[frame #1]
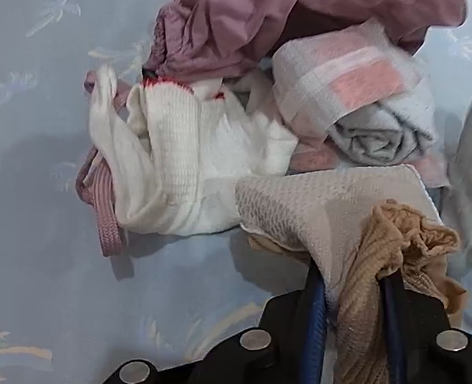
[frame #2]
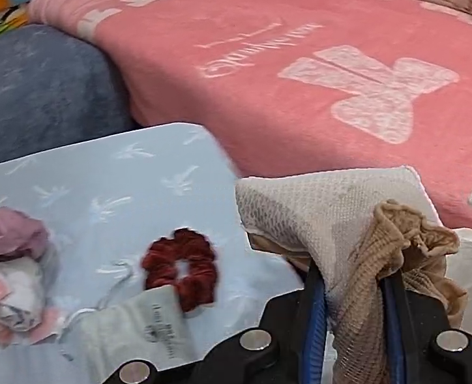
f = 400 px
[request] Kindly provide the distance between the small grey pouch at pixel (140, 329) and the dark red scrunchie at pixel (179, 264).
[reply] Between the small grey pouch at pixel (140, 329) and the dark red scrunchie at pixel (179, 264), the distance is 7.7 centimeters.
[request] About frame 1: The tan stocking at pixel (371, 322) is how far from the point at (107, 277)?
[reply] Going straight from the point at (107, 277) to the tan stocking at pixel (371, 322) covers 11.3 centimeters.
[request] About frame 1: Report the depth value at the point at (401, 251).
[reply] The distance from the camera to the point at (401, 251) comes out to 9.4 centimeters.
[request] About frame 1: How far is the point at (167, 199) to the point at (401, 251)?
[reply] The point at (167, 199) and the point at (401, 251) sit about 9.1 centimeters from each other.
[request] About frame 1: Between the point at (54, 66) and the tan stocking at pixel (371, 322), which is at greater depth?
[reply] Of the point at (54, 66) and the tan stocking at pixel (371, 322), the more distant from the viewpoint is the point at (54, 66).
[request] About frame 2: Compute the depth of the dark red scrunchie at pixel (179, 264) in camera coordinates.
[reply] The dark red scrunchie at pixel (179, 264) has a depth from the camera of 37.9 centimeters.
